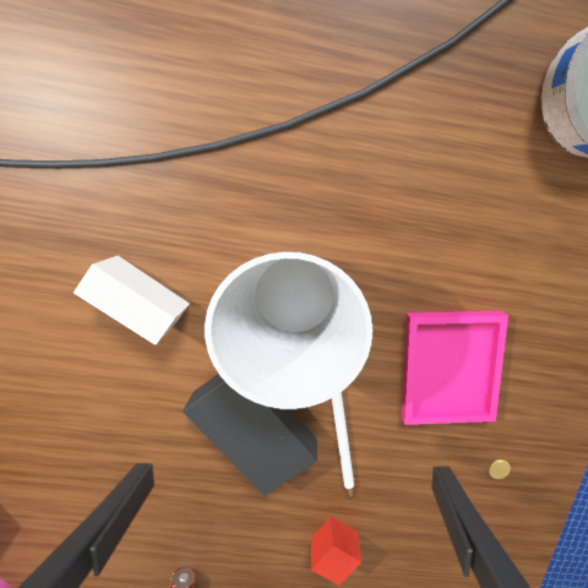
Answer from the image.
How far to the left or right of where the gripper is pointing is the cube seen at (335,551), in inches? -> 0.7 inches to the right
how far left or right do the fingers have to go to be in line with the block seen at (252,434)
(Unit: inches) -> 1.7 inches to the left
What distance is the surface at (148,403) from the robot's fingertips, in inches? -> 8.4 inches
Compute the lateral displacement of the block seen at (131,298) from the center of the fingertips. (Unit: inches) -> 4.5 inches to the left
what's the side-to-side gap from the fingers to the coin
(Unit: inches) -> 6.5 inches to the right
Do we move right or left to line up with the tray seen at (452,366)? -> right
